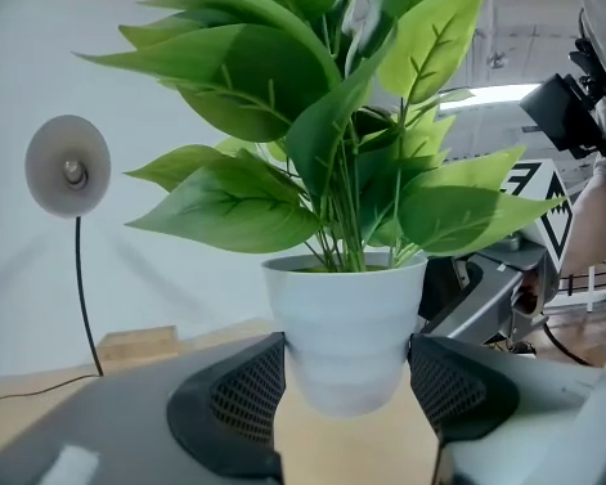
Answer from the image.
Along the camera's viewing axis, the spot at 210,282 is 68.4 centimeters out.
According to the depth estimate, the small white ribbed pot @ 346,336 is 6.8 centimeters from the camera.
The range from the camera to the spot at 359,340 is 6.8 centimeters.
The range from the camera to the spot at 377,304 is 6.5 centimeters.
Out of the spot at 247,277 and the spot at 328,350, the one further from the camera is the spot at 247,277.
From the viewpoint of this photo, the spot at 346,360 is 7.1 centimeters away.
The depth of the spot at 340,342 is 6.9 centimeters.
